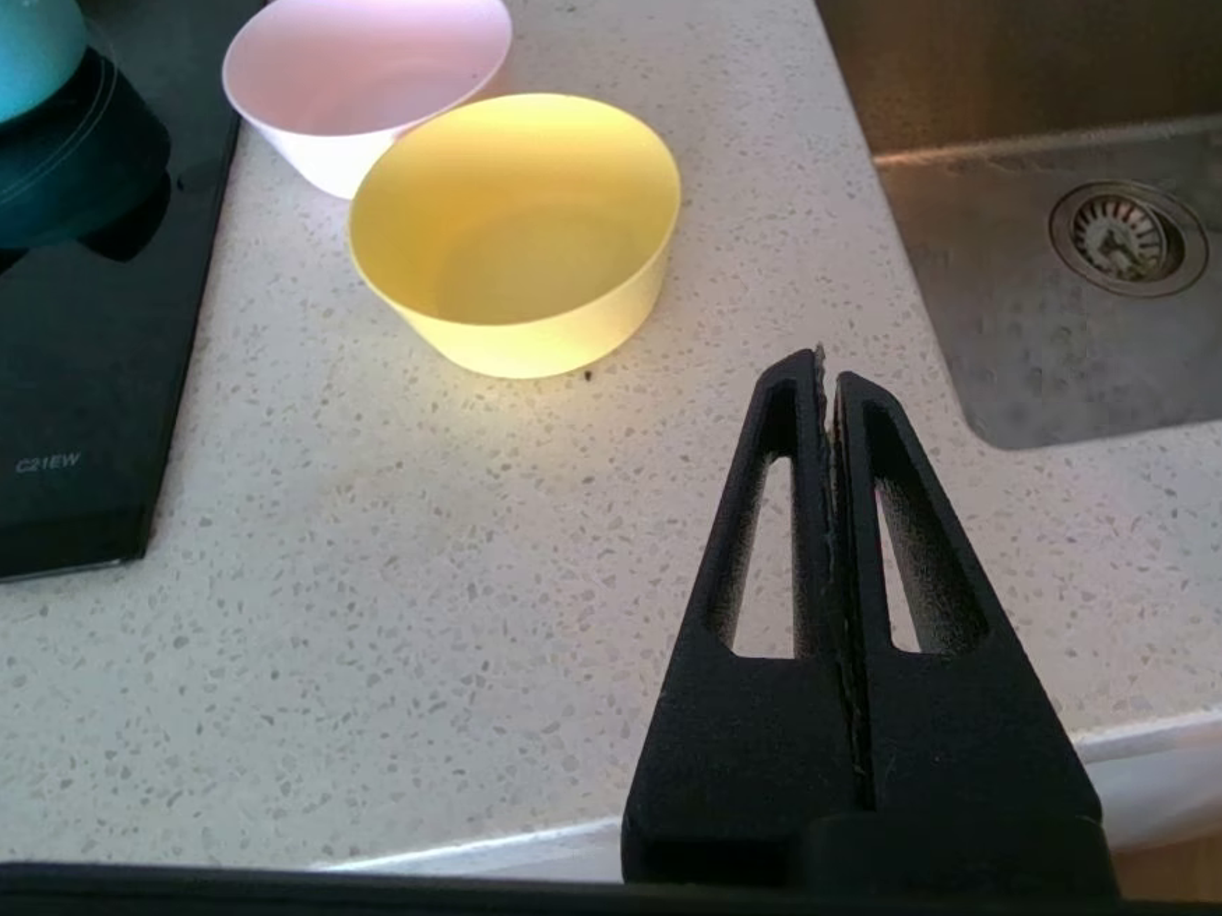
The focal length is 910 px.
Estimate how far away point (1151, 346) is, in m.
0.581
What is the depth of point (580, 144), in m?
0.358
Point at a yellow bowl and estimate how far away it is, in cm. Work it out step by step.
Location: (520, 229)
Endpoints: (420, 334), (632, 116)
Apparent size = √((632 - 420)² + (334 - 116)²) = 304 px
Actual size ≈ 11.4 cm
Depth = focal length · actual size / apparent size = 910 · 11.4 / 304 = 34.1 cm
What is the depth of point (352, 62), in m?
0.428
